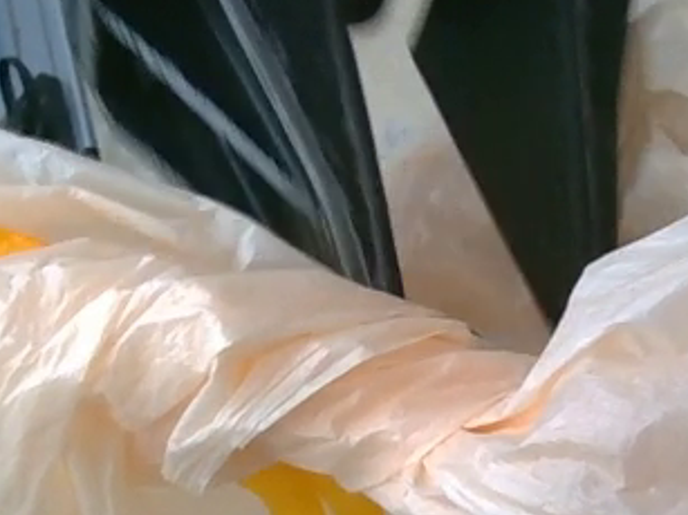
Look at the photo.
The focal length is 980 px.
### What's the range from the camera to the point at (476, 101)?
0.181 metres.

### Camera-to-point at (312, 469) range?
0.119 metres.

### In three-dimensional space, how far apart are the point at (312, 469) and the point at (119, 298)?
0.030 metres.

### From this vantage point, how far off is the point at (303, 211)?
0.155 metres.

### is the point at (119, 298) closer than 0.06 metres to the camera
No.

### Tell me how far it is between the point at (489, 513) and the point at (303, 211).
0.066 metres.

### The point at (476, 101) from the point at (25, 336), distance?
0.092 metres.

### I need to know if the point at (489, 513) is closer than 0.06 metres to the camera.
No.

